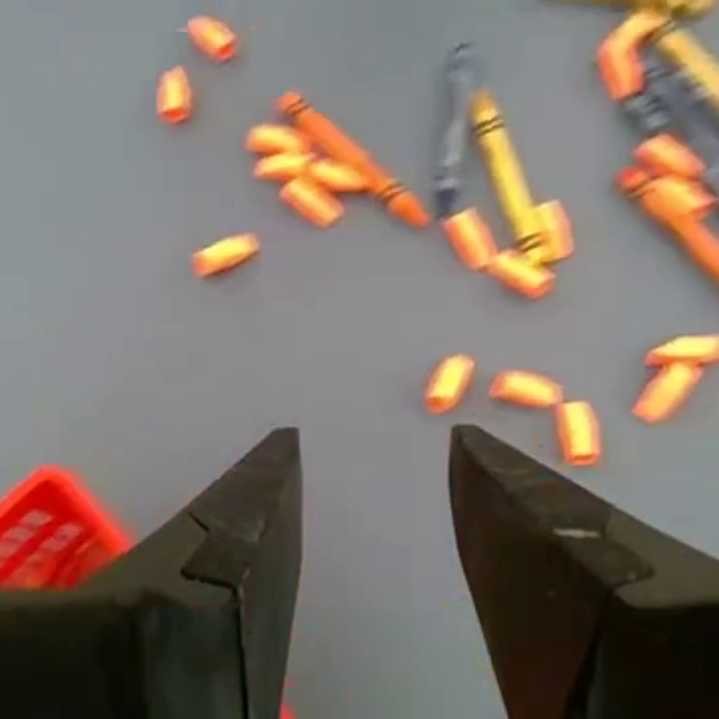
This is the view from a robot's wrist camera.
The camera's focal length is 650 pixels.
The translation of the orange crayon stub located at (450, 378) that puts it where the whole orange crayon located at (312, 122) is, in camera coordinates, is 2.2 inches left, 4.6 inches up and 1.5 inches forward.
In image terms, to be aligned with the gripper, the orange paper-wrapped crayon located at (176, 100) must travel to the right.
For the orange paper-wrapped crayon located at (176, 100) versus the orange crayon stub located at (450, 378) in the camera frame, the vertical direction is up.
